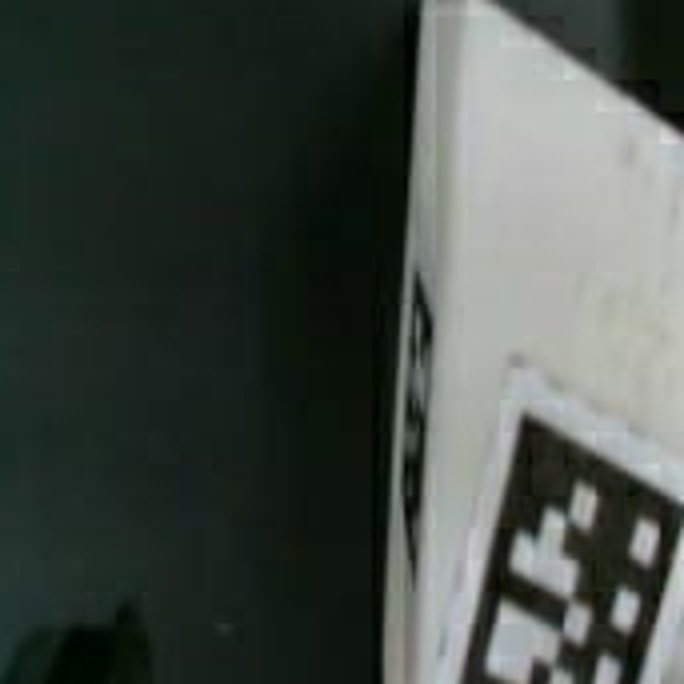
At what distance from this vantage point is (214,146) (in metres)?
0.097

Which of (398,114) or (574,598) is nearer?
(574,598)

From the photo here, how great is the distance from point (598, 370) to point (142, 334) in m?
0.068

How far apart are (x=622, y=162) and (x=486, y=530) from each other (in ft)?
0.092

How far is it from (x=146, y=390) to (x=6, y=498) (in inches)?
0.99

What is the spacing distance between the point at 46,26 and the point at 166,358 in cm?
3.2

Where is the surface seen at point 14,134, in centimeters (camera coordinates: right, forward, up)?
(-4.9, 9.7, 1.7)

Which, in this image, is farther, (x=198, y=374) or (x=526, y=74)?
(x=198, y=374)

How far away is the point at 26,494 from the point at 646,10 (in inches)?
4.21

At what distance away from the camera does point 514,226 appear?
6.9cm

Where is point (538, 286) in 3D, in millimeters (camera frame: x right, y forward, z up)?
(22, 70, 4)

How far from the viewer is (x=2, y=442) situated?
10.5 cm

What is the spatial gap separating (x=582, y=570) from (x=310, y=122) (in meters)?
0.053

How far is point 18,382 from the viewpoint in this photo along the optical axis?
0.103m

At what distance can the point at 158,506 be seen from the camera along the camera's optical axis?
0.350 ft

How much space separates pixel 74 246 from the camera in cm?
10.0

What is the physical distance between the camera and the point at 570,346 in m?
0.071

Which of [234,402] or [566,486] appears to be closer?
[566,486]

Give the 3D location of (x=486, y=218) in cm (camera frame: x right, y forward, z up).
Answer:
(1.6, 6.9, 0.8)

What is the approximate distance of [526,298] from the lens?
0.229 feet

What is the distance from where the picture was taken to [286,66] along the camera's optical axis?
95 millimetres
